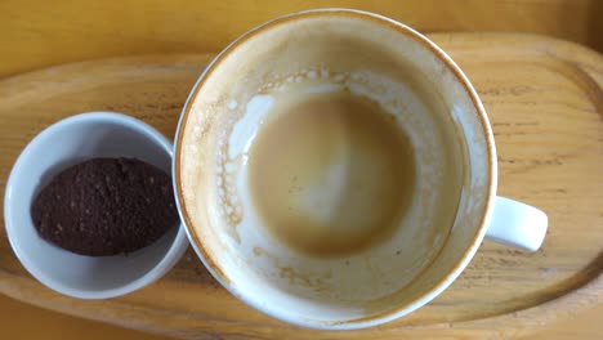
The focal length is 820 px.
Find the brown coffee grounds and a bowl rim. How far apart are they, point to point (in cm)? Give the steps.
Brown coffee grounds: pixel (106, 206), depth ~ 28.4 cm
Bowl rim: pixel (34, 265), depth ~ 27.6 cm
Offset across the image ~ 3.0 cm
Depth offset = 28.4 - 27.6 = 0.8 cm
Total distance = sqrt(offset across the image**2 + depth offset**2) = sqrt(3.0**2 + 0.8**2) = 3.1 cm
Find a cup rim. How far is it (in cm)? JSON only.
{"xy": [490, 170], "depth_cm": 24.4}
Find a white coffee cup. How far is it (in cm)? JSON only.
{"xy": [371, 267], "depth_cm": 28.4}
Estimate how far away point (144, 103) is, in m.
0.296
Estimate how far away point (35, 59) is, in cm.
30.8
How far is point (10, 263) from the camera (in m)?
0.295
